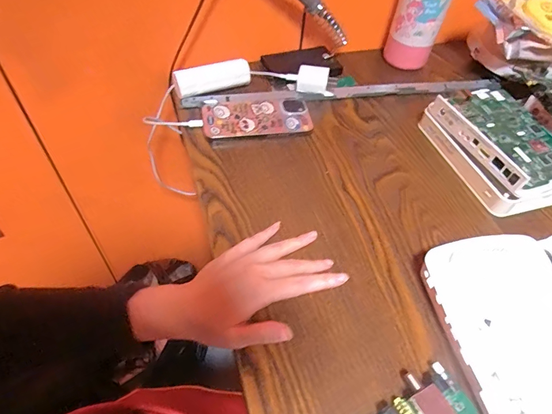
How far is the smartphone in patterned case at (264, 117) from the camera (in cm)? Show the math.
Opposite edges: (202, 122), (310, 114)
True size ~ 14.8 cm
Apparent size = sqrt((310 - 202)**2 + (122 - 114)**2) = 108 px
Focal length ~ 380 px
Depth = focal length * true size / apparent size = 380 * 14.8 / 108 = 52.1 cm
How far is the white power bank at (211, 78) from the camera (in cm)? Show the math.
Opposite edges: (174, 85), (250, 69)
True size ~ 11.1 cm
Apparent size = sqrt((250 - 174)**2 + (85 - 69)**2) = 78 px
Depth = focal length * true size / apparent size = 380 * 11.1 / 78 = 54.1 cm
